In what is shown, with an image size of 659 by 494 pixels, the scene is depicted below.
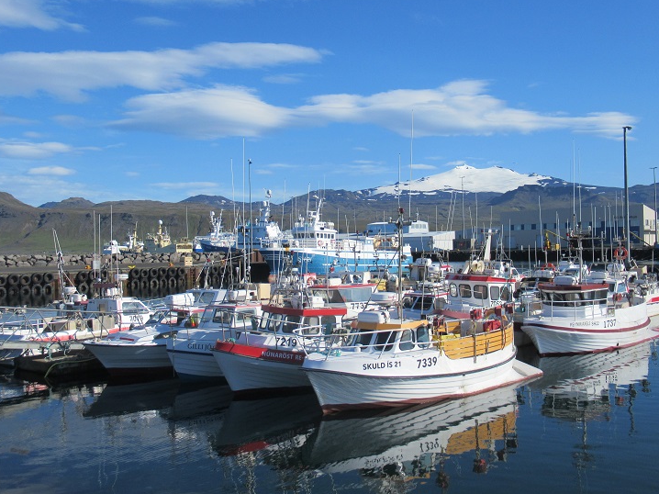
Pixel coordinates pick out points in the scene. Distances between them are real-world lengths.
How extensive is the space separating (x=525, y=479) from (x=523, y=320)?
15.0m

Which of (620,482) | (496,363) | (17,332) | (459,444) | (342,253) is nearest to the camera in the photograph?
(620,482)

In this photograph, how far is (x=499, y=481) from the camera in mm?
14209

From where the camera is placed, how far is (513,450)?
16273 mm

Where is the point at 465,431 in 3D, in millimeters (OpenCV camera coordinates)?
(3658, 4942, 17692)

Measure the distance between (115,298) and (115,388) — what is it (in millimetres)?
7894

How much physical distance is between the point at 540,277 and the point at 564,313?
65.2 ft

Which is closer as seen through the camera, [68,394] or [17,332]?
[68,394]

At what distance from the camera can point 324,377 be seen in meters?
18.1

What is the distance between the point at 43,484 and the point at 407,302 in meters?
18.4

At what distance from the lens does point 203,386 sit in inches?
916

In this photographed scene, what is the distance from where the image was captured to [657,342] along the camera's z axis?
31834 millimetres

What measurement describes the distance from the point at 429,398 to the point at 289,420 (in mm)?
4220

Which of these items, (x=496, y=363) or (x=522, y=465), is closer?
(x=522, y=465)

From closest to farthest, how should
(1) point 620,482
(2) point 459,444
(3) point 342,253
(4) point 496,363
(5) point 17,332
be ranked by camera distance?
(1) point 620,482
(2) point 459,444
(4) point 496,363
(5) point 17,332
(3) point 342,253

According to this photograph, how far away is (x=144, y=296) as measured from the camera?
61.6 meters

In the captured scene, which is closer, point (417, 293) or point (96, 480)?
point (96, 480)

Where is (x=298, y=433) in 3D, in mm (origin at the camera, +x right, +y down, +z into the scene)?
(-821, 4989, 17586)

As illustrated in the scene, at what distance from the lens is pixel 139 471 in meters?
14.9

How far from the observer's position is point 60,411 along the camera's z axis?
20347mm

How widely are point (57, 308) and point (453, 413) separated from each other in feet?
71.9

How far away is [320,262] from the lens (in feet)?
243

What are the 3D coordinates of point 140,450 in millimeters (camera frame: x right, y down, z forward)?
(-4726, 5097, 16498)
